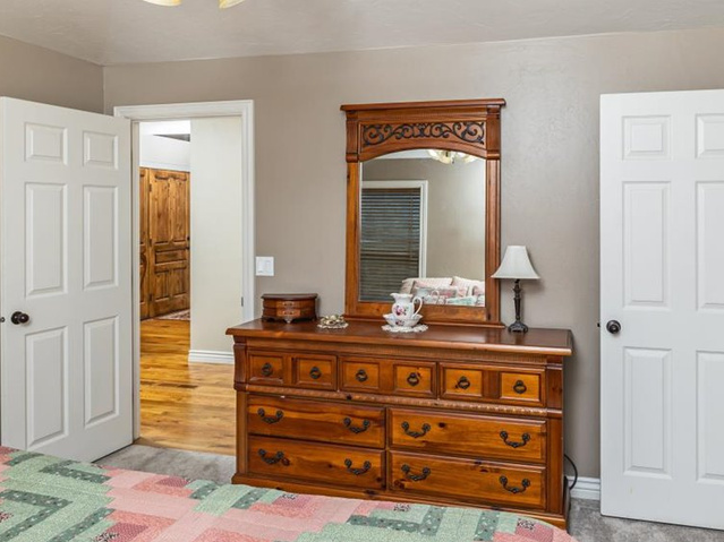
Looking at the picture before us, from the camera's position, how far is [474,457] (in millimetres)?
2743

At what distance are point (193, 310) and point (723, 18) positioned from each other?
205 inches

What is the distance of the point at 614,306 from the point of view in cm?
281

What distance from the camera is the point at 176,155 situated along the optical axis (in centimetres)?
887

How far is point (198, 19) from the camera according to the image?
11.2ft

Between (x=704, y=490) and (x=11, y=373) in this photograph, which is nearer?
(x=704, y=490)

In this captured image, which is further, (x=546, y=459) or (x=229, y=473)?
(x=229, y=473)

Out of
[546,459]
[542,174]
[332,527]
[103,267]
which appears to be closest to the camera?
[332,527]

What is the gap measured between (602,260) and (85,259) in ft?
9.33

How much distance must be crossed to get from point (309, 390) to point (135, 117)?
215cm

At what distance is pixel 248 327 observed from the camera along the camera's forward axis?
3249 mm

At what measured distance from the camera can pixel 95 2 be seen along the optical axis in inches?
132

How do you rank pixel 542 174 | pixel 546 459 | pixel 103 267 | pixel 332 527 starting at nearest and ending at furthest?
pixel 332 527, pixel 546 459, pixel 542 174, pixel 103 267

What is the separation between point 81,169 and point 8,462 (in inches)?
80.8

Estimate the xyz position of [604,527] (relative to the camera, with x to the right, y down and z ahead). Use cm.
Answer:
(114, 121, 276)

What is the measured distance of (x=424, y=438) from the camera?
2829mm

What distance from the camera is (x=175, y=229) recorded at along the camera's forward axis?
9.07 meters

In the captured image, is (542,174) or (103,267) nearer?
(542,174)

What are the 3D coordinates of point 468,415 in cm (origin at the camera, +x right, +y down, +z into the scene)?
(49, 66, 275)

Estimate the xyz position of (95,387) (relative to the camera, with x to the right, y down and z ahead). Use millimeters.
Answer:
(-1551, 690, 3788)

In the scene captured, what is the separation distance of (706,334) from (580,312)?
0.61 m

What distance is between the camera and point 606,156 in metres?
2.77

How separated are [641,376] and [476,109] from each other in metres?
1.58
